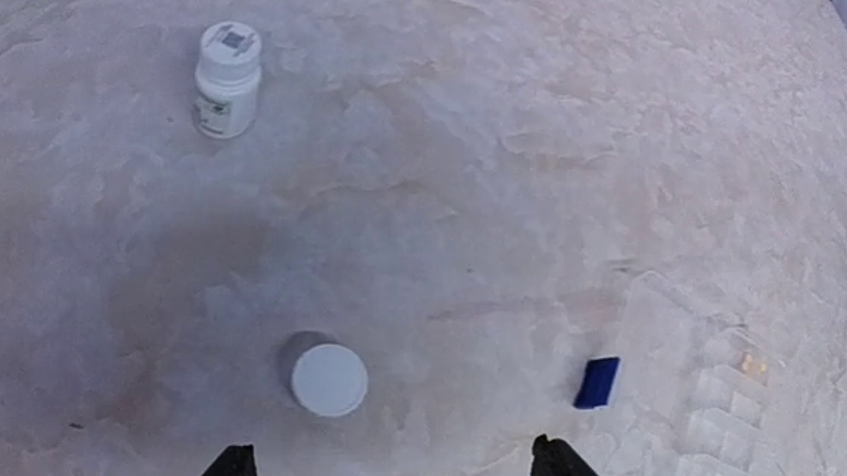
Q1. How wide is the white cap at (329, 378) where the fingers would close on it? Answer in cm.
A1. 2.9 cm

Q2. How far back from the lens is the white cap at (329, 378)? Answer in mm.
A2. 198 mm

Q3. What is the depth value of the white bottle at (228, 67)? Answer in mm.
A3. 202 mm

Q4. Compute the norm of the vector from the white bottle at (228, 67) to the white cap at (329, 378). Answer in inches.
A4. 5.1 in

